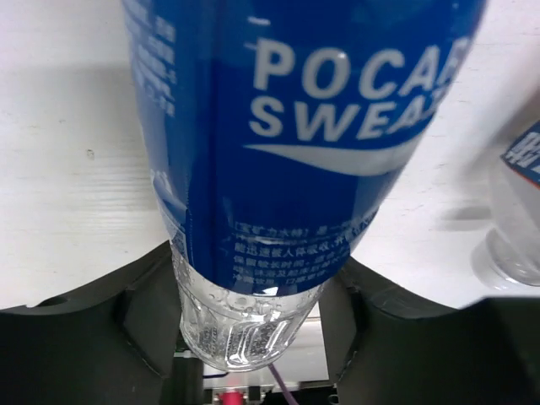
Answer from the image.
how far apart the point at (278, 218) and the point at (519, 160)
Options: 8 cm | 11 cm

11 cm

Figure out whether the point at (41, 76) or the point at (278, 218) is nearer the camera.
Options: the point at (278, 218) | the point at (41, 76)

the point at (278, 218)

How far are the point at (111, 224) and the point at (446, 166) from each other?
Options: 7 cm | 17 cm | 11 cm

17 cm

Find the distance between the point at (446, 166) and the camera.
Options: 28 cm | 16 cm

16 cm

Need to know how much deeper the point at (430, 282) is than the point at (111, 224).
Options: 48 cm | 10 cm | 106 cm | 22 cm

10 cm

